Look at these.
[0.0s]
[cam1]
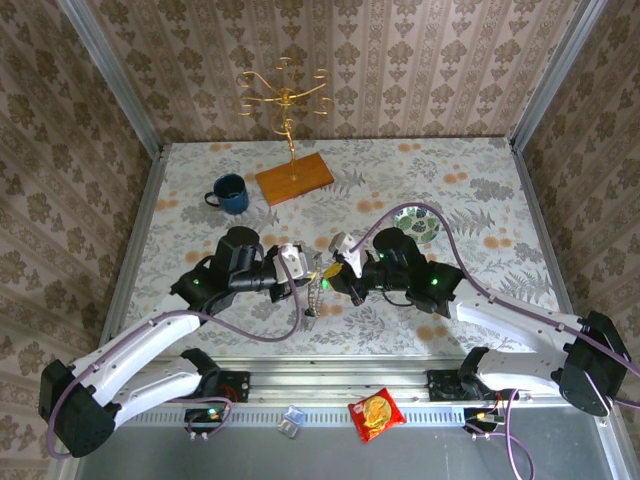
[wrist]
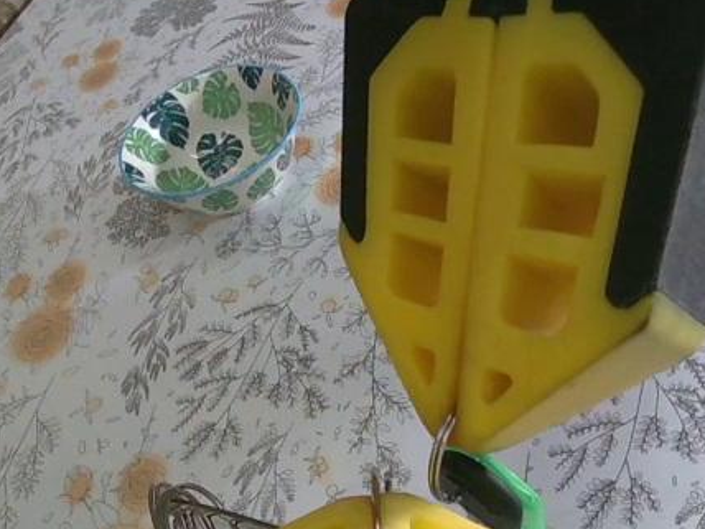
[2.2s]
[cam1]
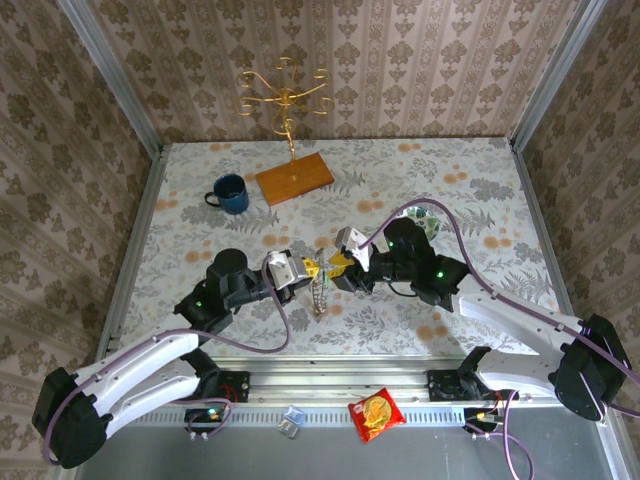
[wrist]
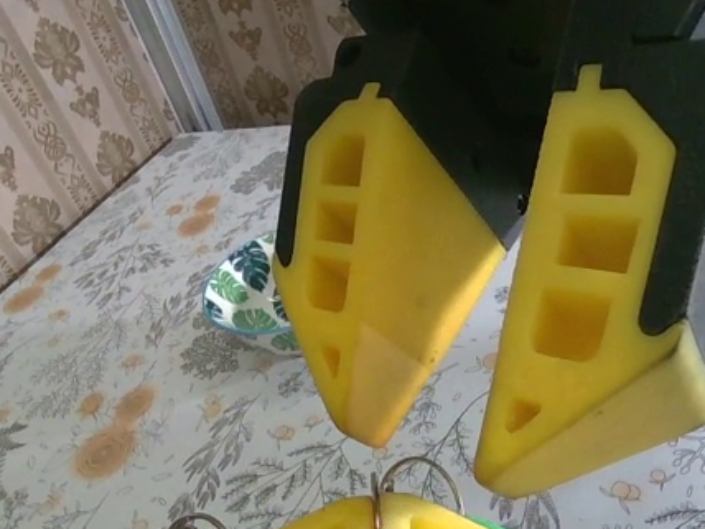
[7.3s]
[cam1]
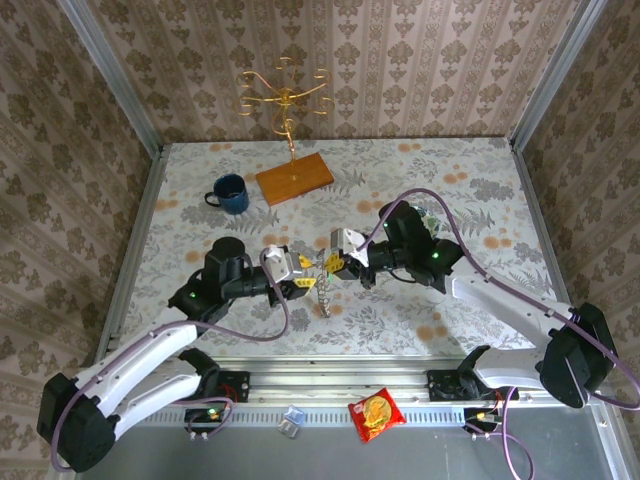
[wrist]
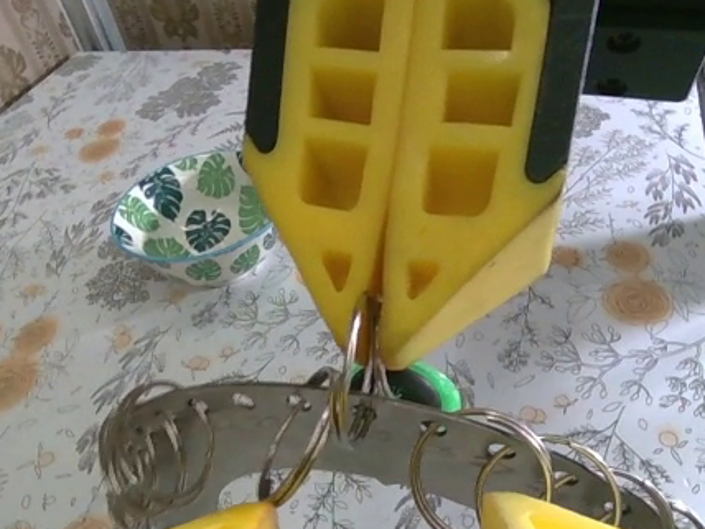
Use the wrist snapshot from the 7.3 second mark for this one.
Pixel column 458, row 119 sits 101 millimeters from the camera.
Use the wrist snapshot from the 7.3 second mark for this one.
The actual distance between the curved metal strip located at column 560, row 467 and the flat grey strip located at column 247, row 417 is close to 55 millimeters.
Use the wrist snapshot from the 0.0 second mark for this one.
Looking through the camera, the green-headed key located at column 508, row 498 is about 103 millimeters away.
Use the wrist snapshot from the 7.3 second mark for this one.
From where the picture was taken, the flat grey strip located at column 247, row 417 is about 113 millimeters away.
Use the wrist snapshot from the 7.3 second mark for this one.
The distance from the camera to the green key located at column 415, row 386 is 116 millimeters.
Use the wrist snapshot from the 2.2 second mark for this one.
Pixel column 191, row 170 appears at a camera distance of 775 millimeters.
